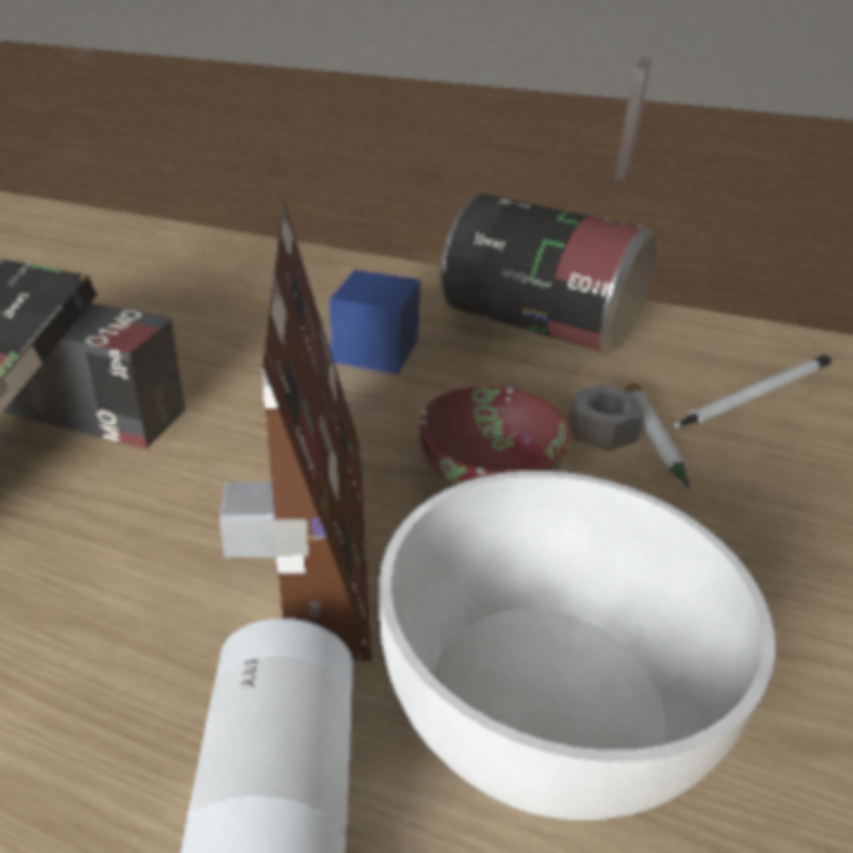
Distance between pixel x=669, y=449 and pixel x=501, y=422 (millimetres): 82
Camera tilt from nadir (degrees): 55
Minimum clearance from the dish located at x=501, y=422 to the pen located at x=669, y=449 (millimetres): 51
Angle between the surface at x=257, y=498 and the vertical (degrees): 90
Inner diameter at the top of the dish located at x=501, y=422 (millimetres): 68
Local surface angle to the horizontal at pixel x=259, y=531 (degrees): 90
